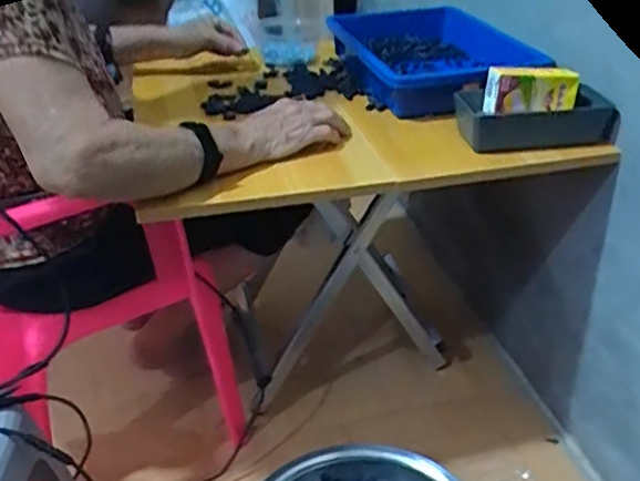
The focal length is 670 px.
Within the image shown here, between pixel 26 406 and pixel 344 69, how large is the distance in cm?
68.5

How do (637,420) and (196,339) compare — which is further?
(196,339)

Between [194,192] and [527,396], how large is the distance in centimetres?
71.7

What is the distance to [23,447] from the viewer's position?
0.749m

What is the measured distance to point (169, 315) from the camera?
1.147 meters

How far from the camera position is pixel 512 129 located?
83.8cm

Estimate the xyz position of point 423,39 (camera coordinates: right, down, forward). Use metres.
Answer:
(0.182, -0.353, 1.170)

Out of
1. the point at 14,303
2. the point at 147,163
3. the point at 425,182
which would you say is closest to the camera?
the point at 147,163

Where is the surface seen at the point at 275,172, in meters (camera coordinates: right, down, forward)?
(-0.055, -0.083, 0.816)

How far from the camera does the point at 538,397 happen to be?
1.143 meters

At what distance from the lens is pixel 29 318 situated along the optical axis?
0.927 meters

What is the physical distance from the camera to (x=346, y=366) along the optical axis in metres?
1.259

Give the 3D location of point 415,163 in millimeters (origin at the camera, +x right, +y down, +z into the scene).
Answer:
(130, -104, 901)

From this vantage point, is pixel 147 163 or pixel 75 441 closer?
pixel 147 163

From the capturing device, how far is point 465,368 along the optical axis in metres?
1.241

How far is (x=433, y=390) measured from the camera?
121.3cm

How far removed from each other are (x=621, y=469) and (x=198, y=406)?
68.4 cm

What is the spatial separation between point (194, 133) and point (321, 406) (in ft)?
2.053

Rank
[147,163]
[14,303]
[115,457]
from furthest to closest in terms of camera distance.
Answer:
[115,457], [14,303], [147,163]

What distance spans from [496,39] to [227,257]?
57.4cm

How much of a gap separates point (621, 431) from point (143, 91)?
2.811ft

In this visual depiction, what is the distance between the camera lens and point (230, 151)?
769 millimetres
